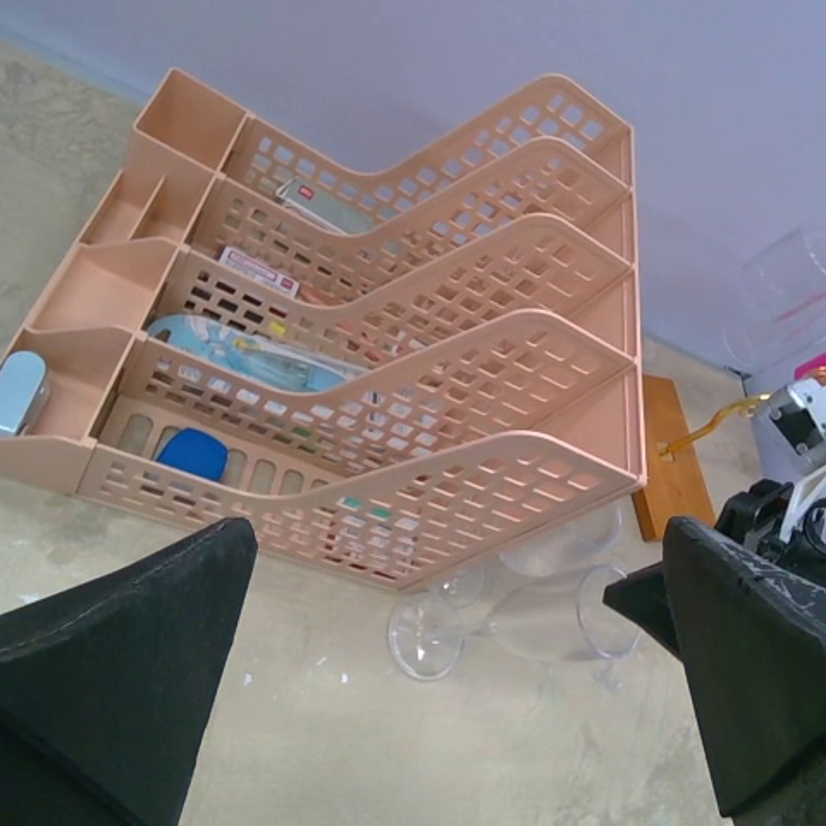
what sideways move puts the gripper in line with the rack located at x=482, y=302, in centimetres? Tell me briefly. Looks like 0.2 cm to the right.
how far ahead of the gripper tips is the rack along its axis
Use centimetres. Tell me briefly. 30.8 cm from the fingertips.
